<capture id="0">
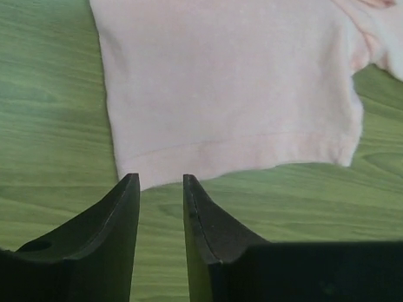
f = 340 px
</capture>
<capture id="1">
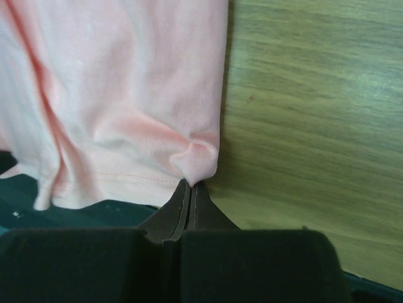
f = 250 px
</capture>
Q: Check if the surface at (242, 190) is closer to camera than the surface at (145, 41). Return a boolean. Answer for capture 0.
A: false
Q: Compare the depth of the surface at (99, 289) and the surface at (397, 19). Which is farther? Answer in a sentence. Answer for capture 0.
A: The surface at (397, 19), it's more distant.
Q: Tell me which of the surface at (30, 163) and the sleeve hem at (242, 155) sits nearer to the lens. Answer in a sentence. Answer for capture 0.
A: The surface at (30, 163) is in front.
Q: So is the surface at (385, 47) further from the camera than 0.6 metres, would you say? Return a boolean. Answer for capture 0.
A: false
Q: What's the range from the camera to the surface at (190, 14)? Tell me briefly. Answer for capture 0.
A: Depth: 0.209 metres.
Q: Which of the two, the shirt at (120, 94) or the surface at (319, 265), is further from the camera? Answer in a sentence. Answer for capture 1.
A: It's the shirt at (120, 94).
